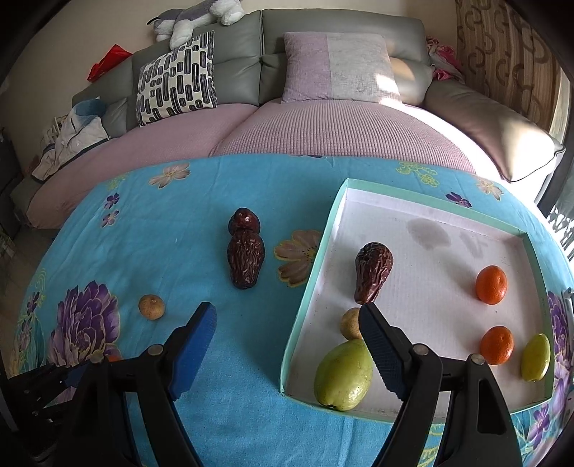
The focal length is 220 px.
Pixel (287, 204) is how far from the camera? Answer in cm. Use a full sentence.
The camera sees pixel (287, 204) at a depth of 27 cm.

Need depth of pixel (392, 311) from the camera. Answer in cm. Use a full sentence.
Along the camera's viewing axis, pixel (392, 311) is 17 cm out.

At what distance from the camera does pixel (224, 251) appear? Answer in cm. Use a full sentence.
The camera is separated from pixel (224, 251) by 23 cm.

Based on this photo, what's the distance between pixel (167, 205) and pixel (224, 251)? Answer in cm. Use a full sentence.
In the real scene, pixel (167, 205) and pixel (224, 251) are separated by 15 cm, point to point.

Can you tell if pixel (167, 205) is closer to the camera than pixel (310, 258)? (Y/N)
N

Let me know the depth of pixel (391, 229). Answer in cm. Use a full sentence.
In camera coordinates, pixel (391, 229) has a depth of 23 cm.

What's the depth to pixel (335, 381)? Answer in cm. Use a full sentence.
The camera sees pixel (335, 381) at a depth of 11 cm.

